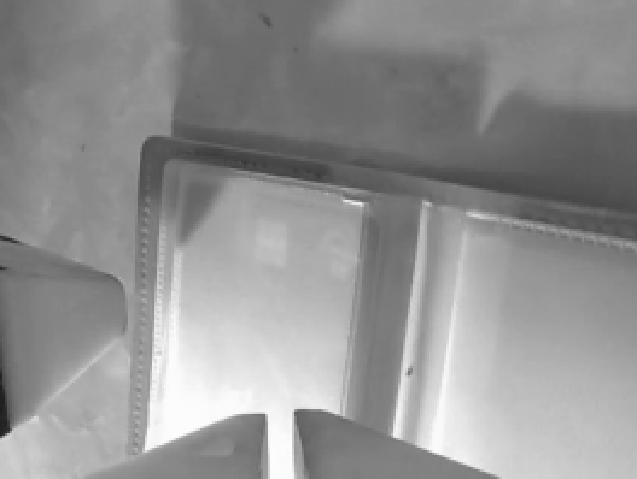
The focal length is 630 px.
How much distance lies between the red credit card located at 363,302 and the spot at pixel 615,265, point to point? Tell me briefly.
It's about 2.0 inches.
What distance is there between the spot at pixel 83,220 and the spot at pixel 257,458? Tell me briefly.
approx 5.7 inches
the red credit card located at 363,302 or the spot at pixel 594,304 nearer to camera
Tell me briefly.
The spot at pixel 594,304, I think.
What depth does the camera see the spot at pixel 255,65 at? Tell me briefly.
The spot at pixel 255,65 sits about 6.1 inches away.
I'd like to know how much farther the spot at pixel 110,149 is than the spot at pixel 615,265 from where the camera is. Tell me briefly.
Around 2.9 inches deeper.
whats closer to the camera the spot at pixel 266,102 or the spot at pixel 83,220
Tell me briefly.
That would be the spot at pixel 266,102.
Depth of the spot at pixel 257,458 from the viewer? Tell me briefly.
Somewhere near 3.0 inches.
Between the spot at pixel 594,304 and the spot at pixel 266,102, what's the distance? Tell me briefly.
~3.4 inches
